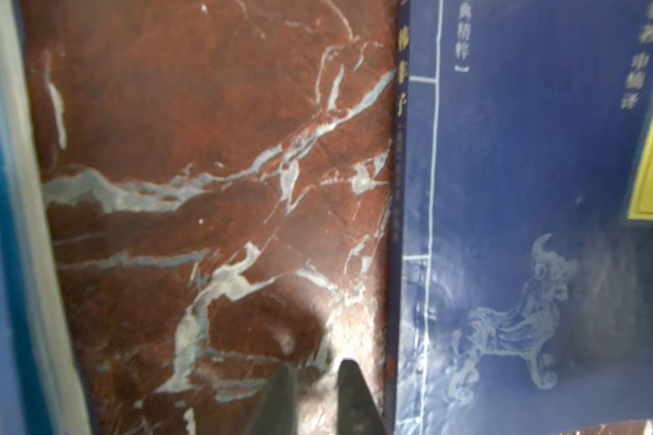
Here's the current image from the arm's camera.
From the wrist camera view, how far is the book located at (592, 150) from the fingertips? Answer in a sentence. The book located at (592, 150) lies roughly 108 mm from the fingertips.
